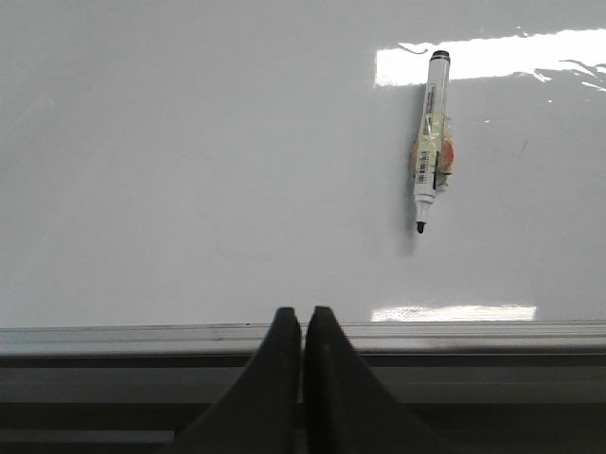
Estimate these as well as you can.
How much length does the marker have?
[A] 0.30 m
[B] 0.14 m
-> [B] 0.14 m
